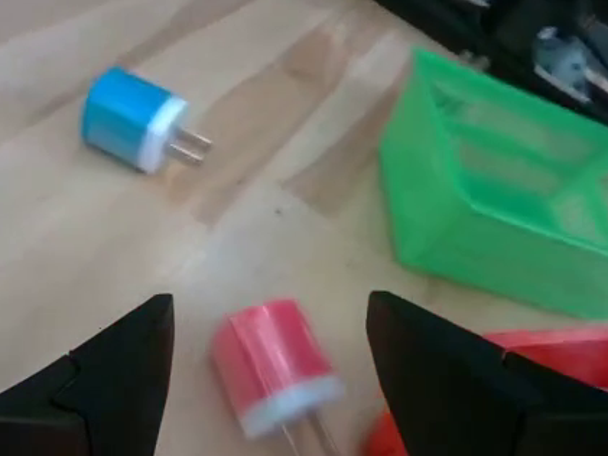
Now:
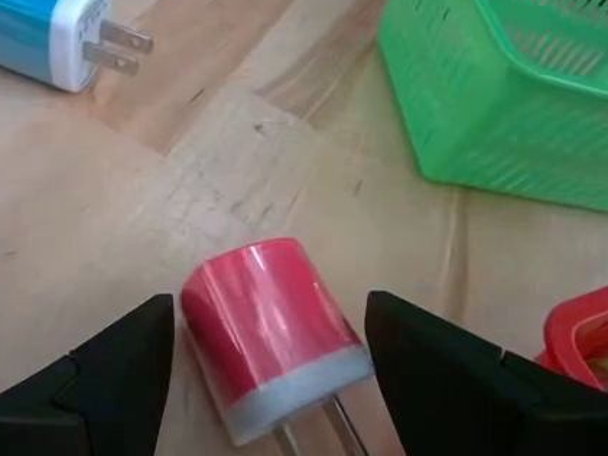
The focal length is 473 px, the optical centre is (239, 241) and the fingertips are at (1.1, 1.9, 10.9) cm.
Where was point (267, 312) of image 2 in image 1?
[273, 348]
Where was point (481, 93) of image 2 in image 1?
[443, 212]
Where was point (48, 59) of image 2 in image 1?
[138, 151]
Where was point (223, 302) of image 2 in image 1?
[244, 339]
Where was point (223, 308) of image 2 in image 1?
[244, 343]
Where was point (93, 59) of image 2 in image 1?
[168, 153]
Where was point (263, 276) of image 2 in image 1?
[269, 324]
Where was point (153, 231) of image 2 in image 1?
[196, 283]
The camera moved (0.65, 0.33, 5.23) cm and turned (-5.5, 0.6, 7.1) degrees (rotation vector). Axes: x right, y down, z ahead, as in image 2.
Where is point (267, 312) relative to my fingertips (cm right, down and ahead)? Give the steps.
In image 1: (273, 348)
Lens distortion: small, but there's too little parallax to triangulate reliably
Estimated depth ≈ 9.4 cm
Right of the camera = (x - centre x) · depth / focal length = (267 - 239) · 9.4 / 473 = 0.6 cm
Down from the camera = (y - centre y) · depth / focal length = (312 - 241) · 9.4 / 473 = 1.4 cm
Offset = (right, down, depth) - fingertips = (0.6, 1.4, 9.4) - (1.1, 1.9, 10.9) = (-0.5, -0.5, -1.5) cm
Between the fingers? yes
